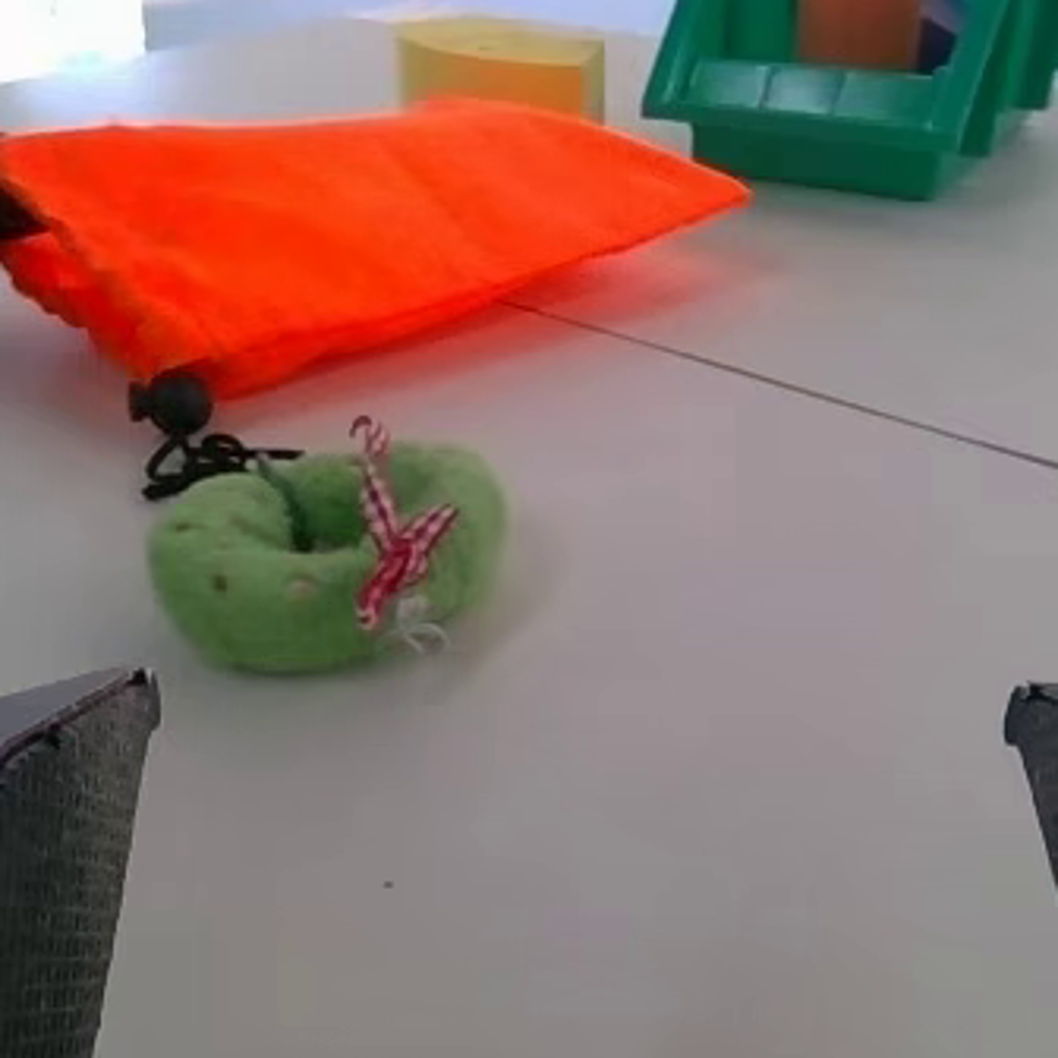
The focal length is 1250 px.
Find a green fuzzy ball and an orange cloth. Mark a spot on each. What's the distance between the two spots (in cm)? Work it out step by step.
Green fuzzy ball: at (266, 606), depth ≈ 22.2 cm
Orange cloth: at (237, 253), depth ≈ 33.0 cm
Difference in the image plane ≈ 10.1 cm
Depth difference = 33.0 − 22.2 = 10.8 cm
Total distance = √(difference in the image plane² + depth difference²) = √(10.1² + 10.8²) = 14.8 cm
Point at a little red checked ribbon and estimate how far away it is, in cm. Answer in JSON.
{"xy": [404, 546], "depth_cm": 22.4}
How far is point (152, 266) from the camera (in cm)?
31.3
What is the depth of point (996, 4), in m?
0.433
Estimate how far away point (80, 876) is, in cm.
8.4
